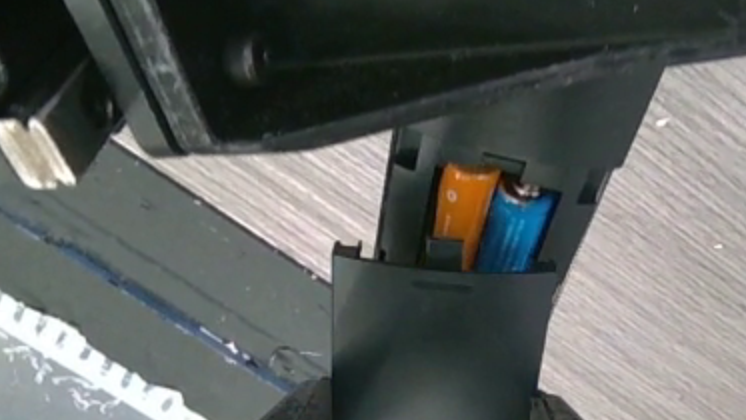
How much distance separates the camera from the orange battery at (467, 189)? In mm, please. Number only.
130
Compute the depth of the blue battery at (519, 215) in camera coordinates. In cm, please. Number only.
13.2
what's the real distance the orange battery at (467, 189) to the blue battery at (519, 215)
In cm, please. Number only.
1.0
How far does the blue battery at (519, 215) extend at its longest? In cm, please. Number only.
1.5
